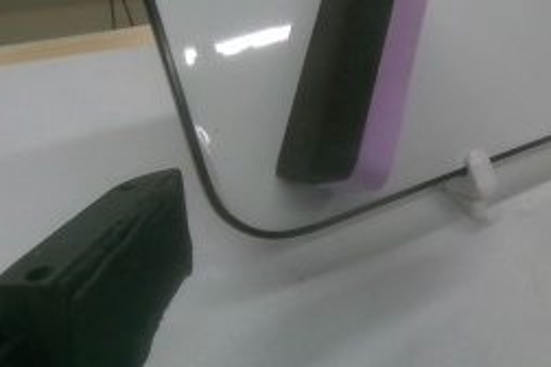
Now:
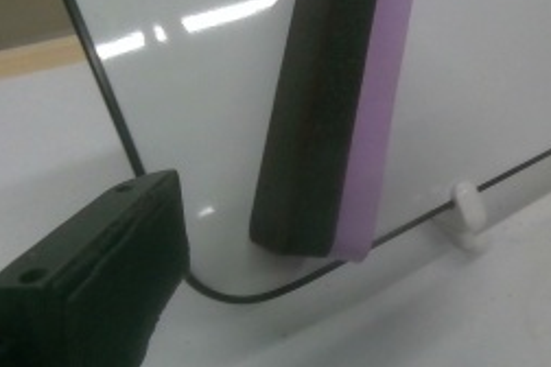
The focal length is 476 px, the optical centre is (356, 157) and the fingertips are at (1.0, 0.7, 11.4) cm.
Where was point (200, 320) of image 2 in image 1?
[227, 254]
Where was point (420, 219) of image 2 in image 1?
[434, 181]
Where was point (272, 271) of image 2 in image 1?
[295, 210]
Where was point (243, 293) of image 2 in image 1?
[269, 229]
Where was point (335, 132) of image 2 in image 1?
[363, 65]
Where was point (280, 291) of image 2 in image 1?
[302, 231]
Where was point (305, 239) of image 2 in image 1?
[326, 167]
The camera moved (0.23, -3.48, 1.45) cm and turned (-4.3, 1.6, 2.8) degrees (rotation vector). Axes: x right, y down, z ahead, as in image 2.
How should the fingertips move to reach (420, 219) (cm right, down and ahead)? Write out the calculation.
Same point in image 1: (434, 181)
Lens distortion: small
Corrected for the turn = (434, 181) rotated by (4.3, -1.6, -2.8) degrees = (421, 142)
Shift in y = 142 − 219 = -77 px
Pixels from centre = 142 − 157 = -15 px
Depth = (focal length × move down − pixels from centre × move ahead) / shift = (476 × (-3.48) − (-15) × 1.45) / (-77) = (-1656.48 − (-21.75)) / (-77) = -1634.73 / (-77) = 21.2 cm
Right of the camera = (x − centre x) × depth / focal length = (420 − 356) × 21.2 / 476 = 2.9 cm
Down from the camera = (y − centre y) × depth / focal length = (219 − 157) × 21.2 / 476 = 2.8 cm
Offset = (right, down, depth) − fingertips = (2.9, 2.8, 21.2) − (1.0, 0.7, 11.4) = (1.9, 2.1, 9.8) cm
Between the fingers? no
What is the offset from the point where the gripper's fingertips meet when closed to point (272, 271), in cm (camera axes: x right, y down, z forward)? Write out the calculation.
Same point in image 1: (295, 210)
Lens distortion: small
Corrected for the turn = (295, 210) rotated by (4.3, -1.6, -2.8) degrees = (284, 177)
Shift in y = 177 − 271 = -94 px
Pixels from centre = 177 − 157 = 20 px
Depth = (focal length × move down − pixels from centre × move ahead) / shift = (476 × (-3.48) − 20 × 1.45) / (-94) = (-1656.48 − 29) / (-94) = -1685.48 / (-94) = 17.9 cm
Right of the camera = (x − centre x) × depth / focal length = (272 − 356) × 17.9 / 476 = -3.2 cm
Down from the camera = (y − centre y) × depth / focal length = (271 − 157) × 17.9 / 476 = 4.3 cm
Offset = (right, down, depth) − fingertips = (-3.2, 4.3, 17.9) − (1.0, 0.7, 11.4) = (-4.2, 3.6, 6.5) cm
Between the fingers? no
